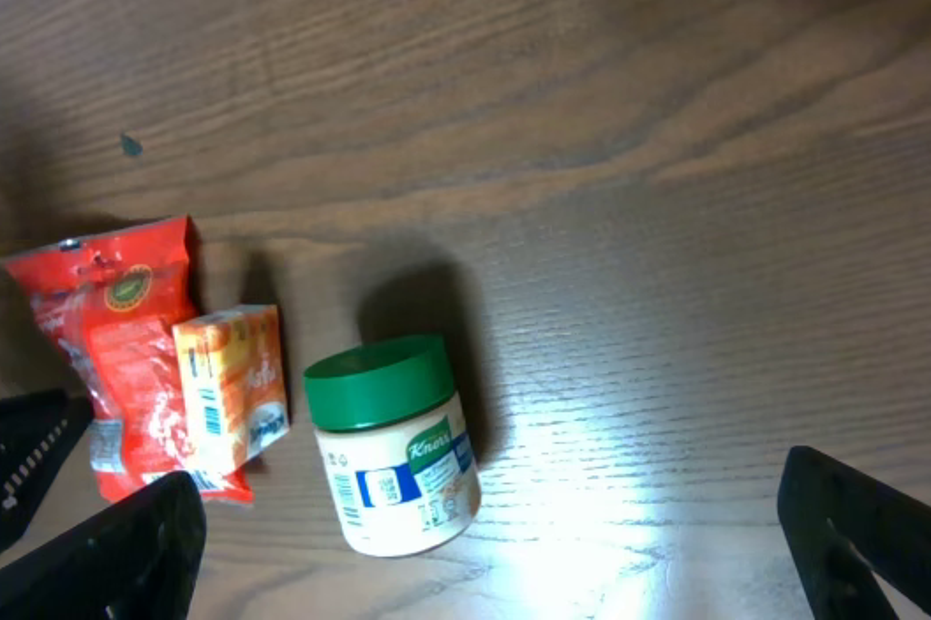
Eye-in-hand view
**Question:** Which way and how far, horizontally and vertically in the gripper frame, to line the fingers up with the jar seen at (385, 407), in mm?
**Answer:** left: 37, then down: 64

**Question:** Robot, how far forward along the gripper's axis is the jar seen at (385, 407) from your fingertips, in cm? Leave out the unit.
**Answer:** 12.0

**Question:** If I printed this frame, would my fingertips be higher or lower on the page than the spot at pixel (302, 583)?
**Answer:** higher

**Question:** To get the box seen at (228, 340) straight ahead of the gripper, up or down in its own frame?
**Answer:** down

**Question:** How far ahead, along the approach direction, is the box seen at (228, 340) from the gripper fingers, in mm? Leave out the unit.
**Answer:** 169

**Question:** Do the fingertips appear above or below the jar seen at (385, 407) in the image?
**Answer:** below

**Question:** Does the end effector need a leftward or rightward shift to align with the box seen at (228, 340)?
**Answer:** left

